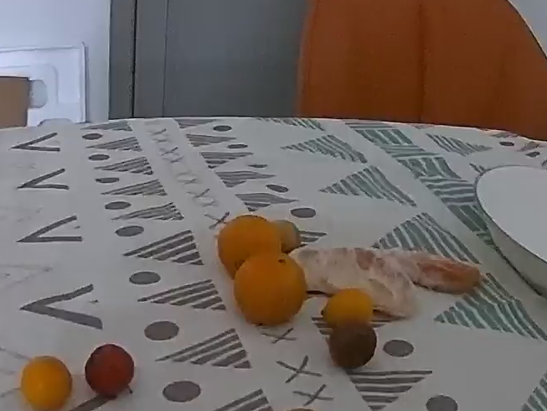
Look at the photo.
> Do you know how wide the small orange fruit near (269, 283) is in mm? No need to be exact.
40 millimetres
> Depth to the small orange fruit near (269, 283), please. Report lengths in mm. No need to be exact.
336 millimetres
